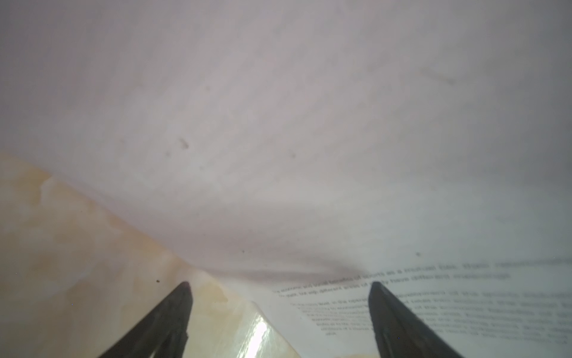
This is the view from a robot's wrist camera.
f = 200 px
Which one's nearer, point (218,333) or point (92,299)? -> Point (92,299)
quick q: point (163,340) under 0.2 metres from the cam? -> Yes
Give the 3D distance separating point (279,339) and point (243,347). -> 0.031 metres
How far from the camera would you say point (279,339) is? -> 0.162 metres
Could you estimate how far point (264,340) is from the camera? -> 0.156 metres
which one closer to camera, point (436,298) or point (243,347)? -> Point (436,298)
